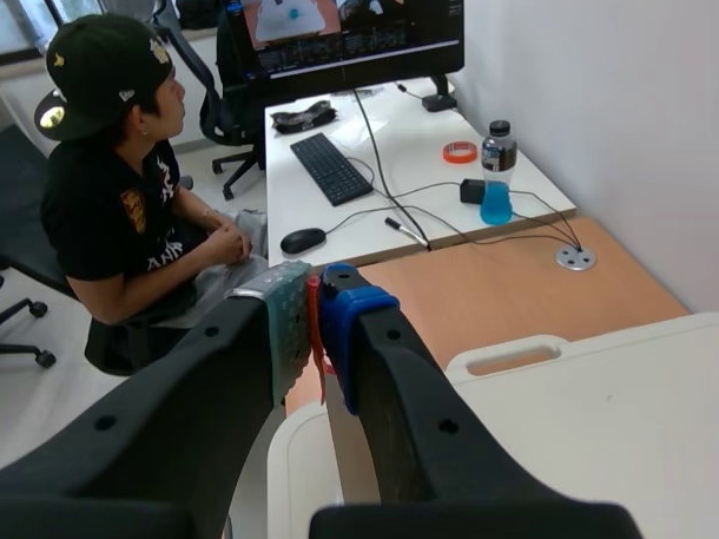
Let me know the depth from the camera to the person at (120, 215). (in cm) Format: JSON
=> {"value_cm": 91.8}
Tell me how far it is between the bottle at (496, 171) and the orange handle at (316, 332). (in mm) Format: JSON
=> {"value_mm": 885}
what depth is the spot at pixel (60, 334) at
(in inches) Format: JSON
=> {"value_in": 80.2}
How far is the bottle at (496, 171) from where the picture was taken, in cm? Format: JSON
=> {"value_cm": 93.4}
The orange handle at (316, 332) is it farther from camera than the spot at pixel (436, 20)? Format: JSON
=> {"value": false}
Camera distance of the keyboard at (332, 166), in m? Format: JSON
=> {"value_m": 1.283}
